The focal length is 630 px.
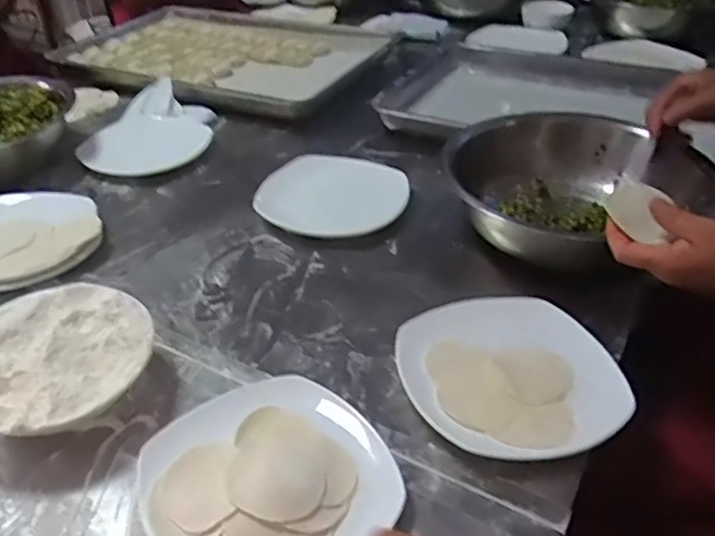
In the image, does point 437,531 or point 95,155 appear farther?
point 95,155

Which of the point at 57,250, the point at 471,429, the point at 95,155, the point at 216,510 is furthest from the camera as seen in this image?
the point at 95,155

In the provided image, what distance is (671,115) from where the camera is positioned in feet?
2.35

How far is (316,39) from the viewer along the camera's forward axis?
1.29m

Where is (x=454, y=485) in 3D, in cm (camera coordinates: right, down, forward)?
(7.4, 16.7, 48.8)

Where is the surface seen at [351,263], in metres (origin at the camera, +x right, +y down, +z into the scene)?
(-0.008, -0.005, 0.714)

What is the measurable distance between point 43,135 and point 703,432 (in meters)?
0.89

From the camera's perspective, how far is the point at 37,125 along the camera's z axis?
2.967ft

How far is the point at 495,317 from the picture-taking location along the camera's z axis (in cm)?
60.8

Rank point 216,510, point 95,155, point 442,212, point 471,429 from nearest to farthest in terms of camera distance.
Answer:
point 216,510, point 471,429, point 442,212, point 95,155

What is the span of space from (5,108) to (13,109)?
0.01 meters

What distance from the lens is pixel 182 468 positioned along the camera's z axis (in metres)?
0.46

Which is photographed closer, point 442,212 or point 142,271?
point 142,271

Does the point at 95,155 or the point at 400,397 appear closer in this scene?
the point at 400,397

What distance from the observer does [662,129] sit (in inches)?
28.71

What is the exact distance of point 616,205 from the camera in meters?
0.58

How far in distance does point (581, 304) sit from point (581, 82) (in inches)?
24.16

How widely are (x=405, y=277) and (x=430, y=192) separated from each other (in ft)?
0.62

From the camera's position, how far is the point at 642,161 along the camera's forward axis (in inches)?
32.11

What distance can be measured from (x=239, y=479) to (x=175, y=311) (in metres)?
0.25

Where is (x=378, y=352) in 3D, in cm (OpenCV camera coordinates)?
(1.9, 8.0, 60.1)

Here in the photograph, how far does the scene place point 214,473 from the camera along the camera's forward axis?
17.91 inches

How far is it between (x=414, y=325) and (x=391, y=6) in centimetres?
118.5
